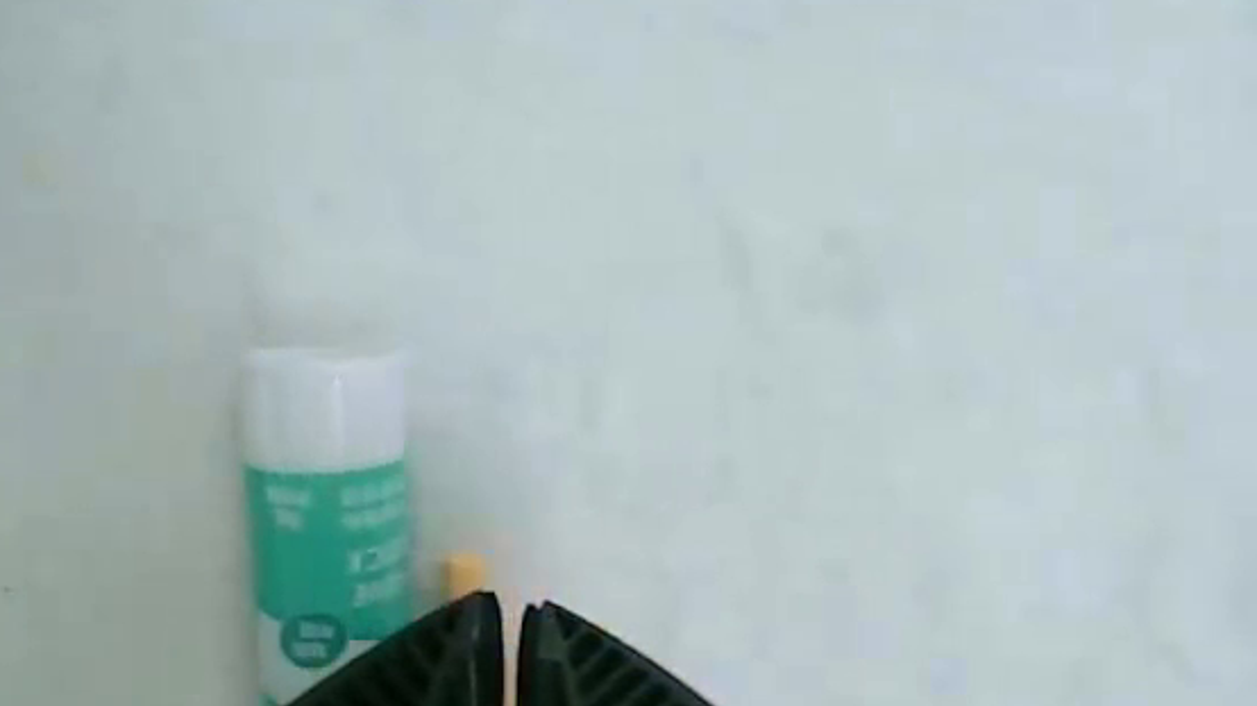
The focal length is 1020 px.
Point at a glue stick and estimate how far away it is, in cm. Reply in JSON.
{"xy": [327, 489], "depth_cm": 14.3}
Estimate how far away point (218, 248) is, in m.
0.142
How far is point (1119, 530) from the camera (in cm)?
14.4
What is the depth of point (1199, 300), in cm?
13.6
